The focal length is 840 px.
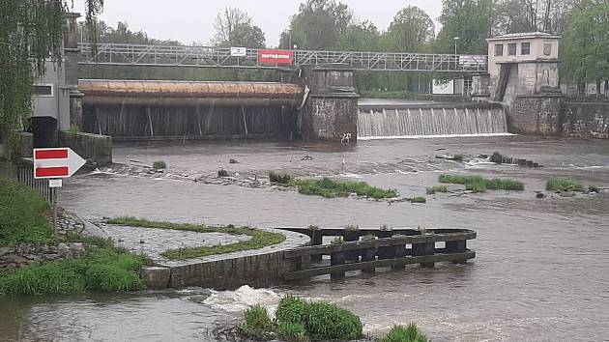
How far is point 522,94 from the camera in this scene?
74.0 metres

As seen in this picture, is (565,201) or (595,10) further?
(595,10)

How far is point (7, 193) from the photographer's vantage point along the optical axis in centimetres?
1786

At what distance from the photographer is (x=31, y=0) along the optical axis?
64.0 ft

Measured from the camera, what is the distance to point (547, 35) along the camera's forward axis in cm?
7419

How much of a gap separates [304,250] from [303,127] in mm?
48072

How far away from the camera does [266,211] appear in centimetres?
3020

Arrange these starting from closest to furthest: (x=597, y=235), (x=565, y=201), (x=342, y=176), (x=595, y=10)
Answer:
(x=597, y=235), (x=565, y=201), (x=342, y=176), (x=595, y=10)

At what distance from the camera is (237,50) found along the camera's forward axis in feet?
223

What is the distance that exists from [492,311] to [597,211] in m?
17.1

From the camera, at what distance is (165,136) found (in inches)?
2453

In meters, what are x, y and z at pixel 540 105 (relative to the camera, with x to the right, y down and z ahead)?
(20.29, -5.60, 72.25)

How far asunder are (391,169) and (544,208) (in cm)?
1370

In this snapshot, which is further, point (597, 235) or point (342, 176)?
point (342, 176)

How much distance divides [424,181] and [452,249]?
1906cm

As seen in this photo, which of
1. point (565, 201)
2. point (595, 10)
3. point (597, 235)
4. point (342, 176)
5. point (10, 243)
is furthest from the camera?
point (595, 10)

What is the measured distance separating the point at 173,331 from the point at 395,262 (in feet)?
28.4

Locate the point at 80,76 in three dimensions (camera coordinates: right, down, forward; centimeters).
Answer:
(-1953, -822, 7344)

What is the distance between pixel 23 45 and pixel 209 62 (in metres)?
53.9

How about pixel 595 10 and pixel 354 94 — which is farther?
pixel 595 10

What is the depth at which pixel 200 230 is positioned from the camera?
21.2 meters

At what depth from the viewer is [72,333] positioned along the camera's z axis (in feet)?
42.9

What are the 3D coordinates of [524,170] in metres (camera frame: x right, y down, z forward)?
(12.11, -0.03, 46.34)
